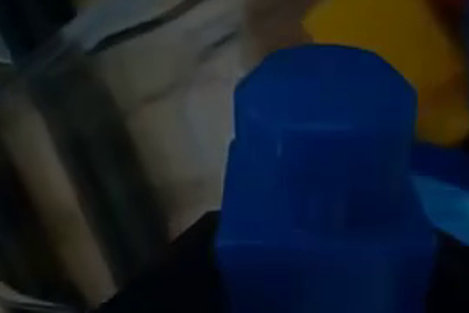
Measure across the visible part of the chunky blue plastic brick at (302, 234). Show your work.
Actual size ≈ 3.0 cm
Opposite edges: (219, 227), (435, 246)
Size in the image = √((435 − 219)² + (246 − 227)²) = 217 px
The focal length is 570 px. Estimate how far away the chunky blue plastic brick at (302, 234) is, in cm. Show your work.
Distance from the camera = focal length × actual size ÷ size in the image = 570 × 3.0 ÷ 217 = 7.9 cm
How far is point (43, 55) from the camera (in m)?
0.199
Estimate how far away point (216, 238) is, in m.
0.079
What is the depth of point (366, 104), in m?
0.079
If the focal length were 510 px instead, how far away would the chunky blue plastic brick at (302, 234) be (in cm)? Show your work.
Distance from the camera = focal length × actual size ÷ size in the image = 510 × 3.0 ÷ 217 = 7.1 cm
